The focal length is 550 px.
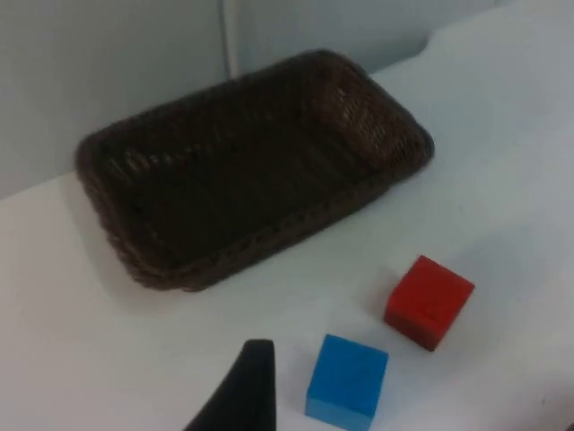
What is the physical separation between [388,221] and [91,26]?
12.49 inches

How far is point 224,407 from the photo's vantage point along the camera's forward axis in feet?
0.291

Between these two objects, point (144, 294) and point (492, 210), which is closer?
point (144, 294)

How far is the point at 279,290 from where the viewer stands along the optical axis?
0.489m

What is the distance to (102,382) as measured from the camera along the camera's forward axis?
0.441m

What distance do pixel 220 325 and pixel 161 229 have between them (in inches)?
4.32

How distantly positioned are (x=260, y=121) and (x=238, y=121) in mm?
27

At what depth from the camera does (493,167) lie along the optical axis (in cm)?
57.5

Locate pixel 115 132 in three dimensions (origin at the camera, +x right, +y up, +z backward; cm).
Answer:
(-16.1, 8.6, -50.9)

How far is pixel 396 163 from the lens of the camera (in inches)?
20.61

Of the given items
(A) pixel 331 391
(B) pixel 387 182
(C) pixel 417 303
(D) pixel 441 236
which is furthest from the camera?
(D) pixel 441 236

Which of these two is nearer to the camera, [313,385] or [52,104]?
[313,385]

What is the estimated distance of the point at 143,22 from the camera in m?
0.493

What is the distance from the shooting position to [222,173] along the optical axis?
21.80 inches

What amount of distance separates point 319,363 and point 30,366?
0.237m

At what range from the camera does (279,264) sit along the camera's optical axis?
1.657 feet

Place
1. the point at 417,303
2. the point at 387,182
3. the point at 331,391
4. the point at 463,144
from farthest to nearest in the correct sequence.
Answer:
the point at 463,144
the point at 387,182
the point at 417,303
the point at 331,391

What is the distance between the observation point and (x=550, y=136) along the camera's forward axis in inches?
23.70

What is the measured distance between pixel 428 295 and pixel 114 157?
309mm

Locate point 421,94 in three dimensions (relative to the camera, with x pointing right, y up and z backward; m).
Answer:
(0.153, 0.153, -0.644)

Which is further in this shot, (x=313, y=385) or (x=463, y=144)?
(x=463, y=144)

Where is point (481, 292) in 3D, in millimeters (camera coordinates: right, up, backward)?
(168, -58, -487)

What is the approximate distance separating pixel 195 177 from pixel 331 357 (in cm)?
24.3
